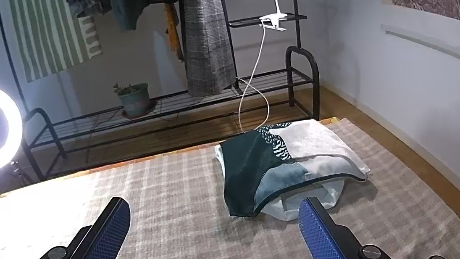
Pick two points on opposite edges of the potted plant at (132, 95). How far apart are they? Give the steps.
True size ≈ 14.2 cm
Endpoints: (130, 84), (137, 116)
Size in the image = √((137 - 130)² + (116 - 84)²) = 33 px
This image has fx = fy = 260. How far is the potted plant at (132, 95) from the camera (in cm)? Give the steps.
Depth = focal length · true size / size in the image = 260 · 14.2 / 33 = 111.9 cm
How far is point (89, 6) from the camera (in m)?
0.735
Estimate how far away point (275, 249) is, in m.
0.351
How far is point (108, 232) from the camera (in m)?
0.086
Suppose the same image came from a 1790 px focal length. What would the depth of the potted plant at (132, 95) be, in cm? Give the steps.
Depth = focal length · true size / size in the image = 1790 · 14.2 / 33 = 770.2 cm
